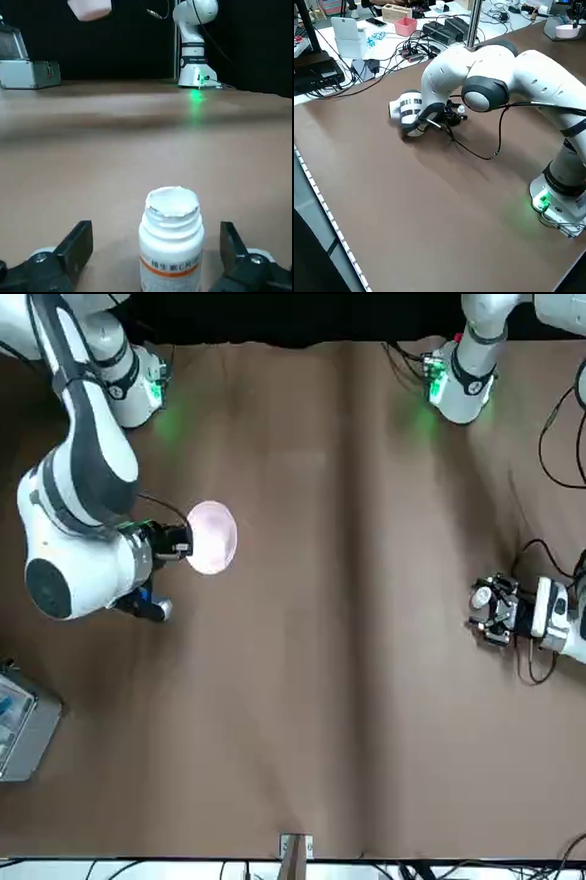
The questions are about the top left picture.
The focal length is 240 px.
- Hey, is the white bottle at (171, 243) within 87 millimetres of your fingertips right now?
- yep
